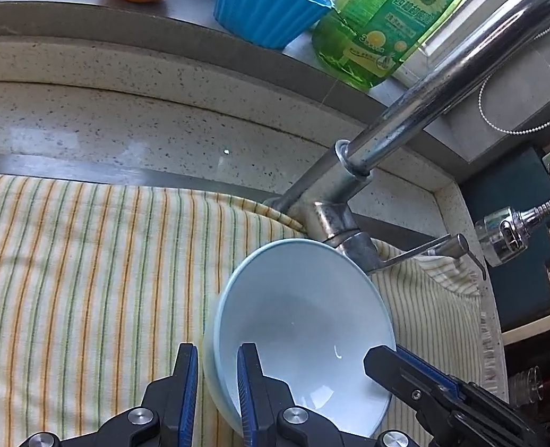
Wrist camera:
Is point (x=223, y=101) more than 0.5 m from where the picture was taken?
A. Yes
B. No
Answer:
B
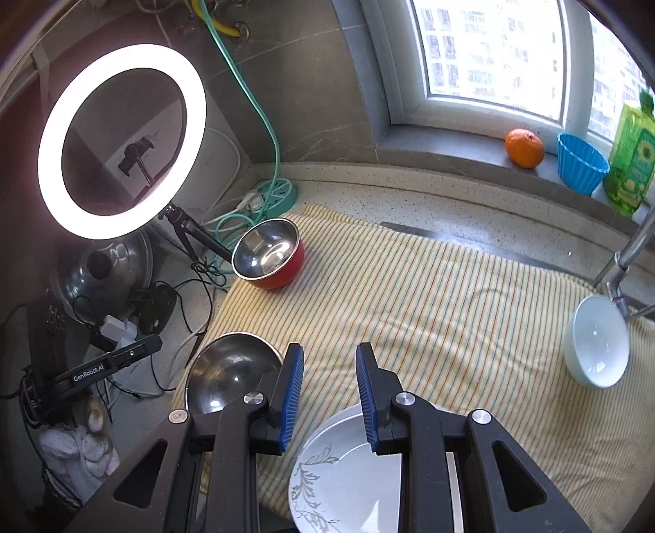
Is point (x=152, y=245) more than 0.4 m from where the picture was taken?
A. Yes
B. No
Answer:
A
